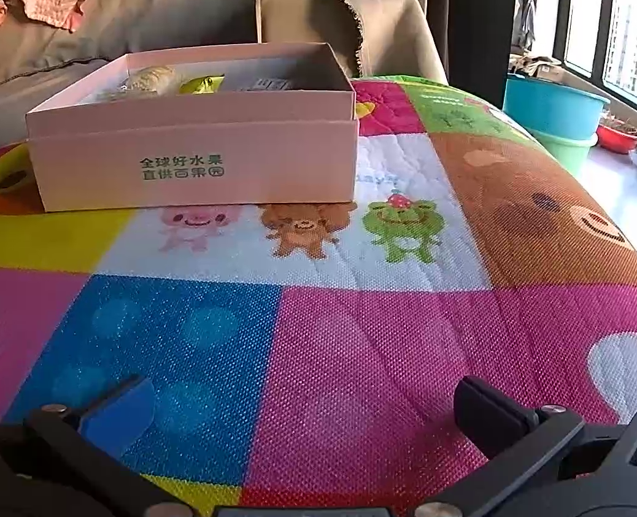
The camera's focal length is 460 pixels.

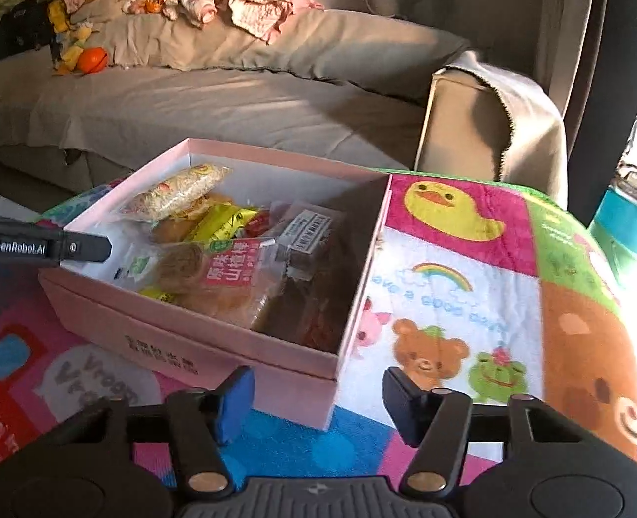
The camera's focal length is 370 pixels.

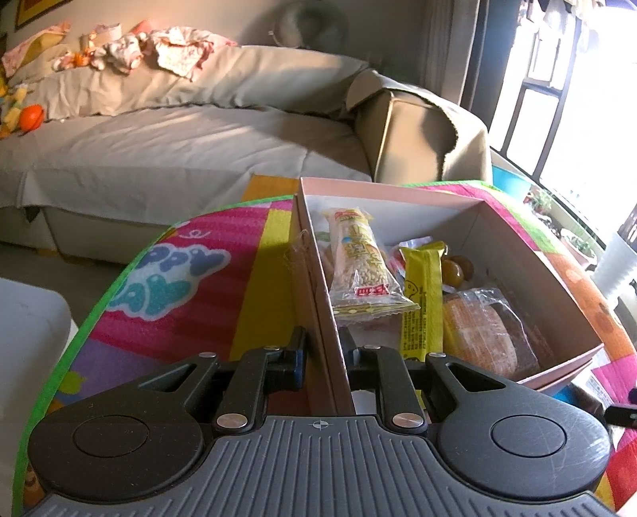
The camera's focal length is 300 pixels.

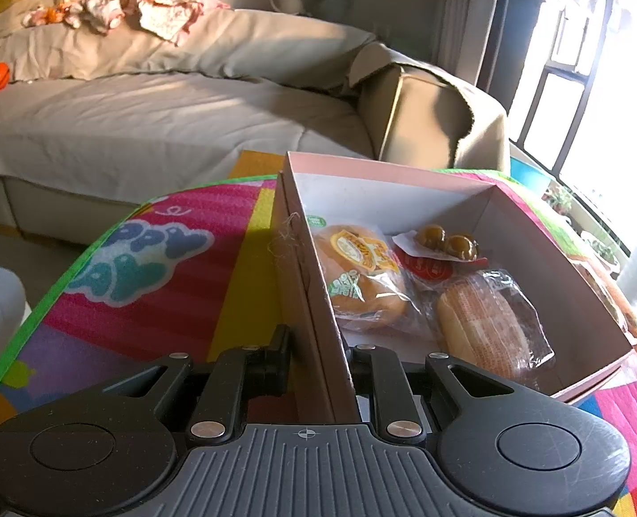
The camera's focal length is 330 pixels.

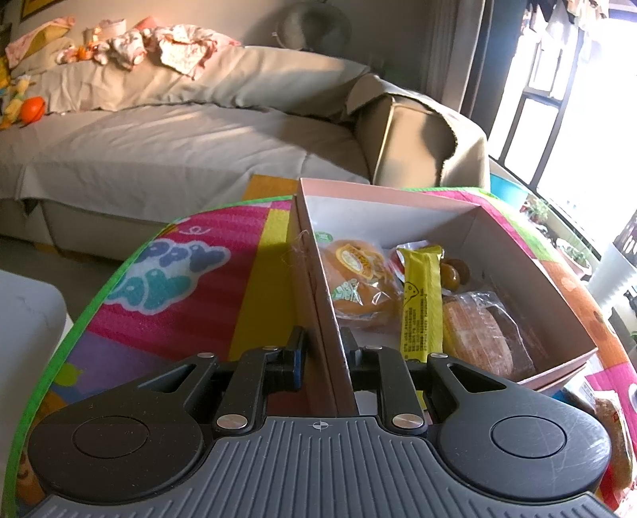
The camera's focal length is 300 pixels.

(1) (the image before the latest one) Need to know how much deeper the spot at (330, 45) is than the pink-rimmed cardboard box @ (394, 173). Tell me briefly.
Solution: by 77.4 cm
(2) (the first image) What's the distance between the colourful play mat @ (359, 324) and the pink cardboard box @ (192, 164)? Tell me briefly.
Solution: Around 13.5 cm.
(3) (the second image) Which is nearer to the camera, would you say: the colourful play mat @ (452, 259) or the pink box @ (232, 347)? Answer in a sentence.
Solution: The pink box is the nearer one.
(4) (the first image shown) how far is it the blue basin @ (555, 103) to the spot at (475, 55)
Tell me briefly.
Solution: Roughly 27.9 cm.
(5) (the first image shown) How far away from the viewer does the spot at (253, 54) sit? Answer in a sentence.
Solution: I'd estimate 38.9 cm.
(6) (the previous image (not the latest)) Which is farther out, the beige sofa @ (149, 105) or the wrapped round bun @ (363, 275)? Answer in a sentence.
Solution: The beige sofa is the more distant one.
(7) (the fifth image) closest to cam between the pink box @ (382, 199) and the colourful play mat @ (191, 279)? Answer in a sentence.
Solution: The colourful play mat is the nearer one.
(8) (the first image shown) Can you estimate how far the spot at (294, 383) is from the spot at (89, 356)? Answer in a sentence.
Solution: I get 8.4 cm.
